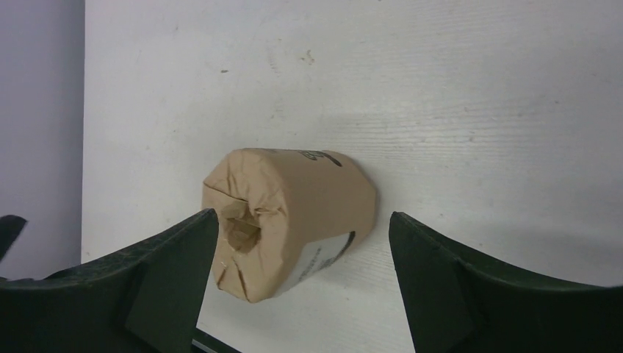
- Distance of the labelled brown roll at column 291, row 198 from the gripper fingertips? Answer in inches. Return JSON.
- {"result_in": 2}
